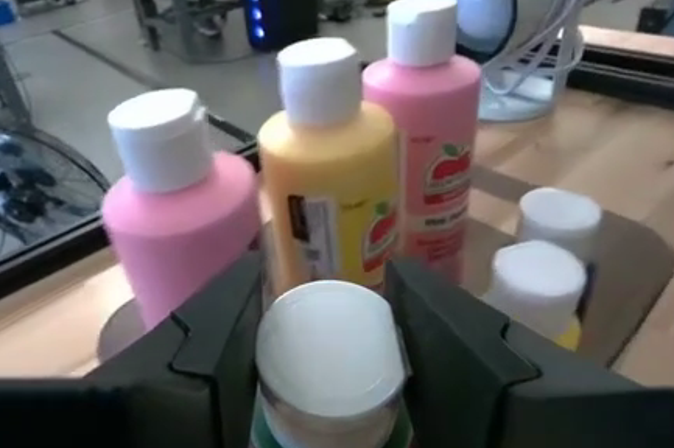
[request] Does the white cap seen at (157, 122) measure less than 5 centimeters from side to side? (yes/no)
[reply] Yes.
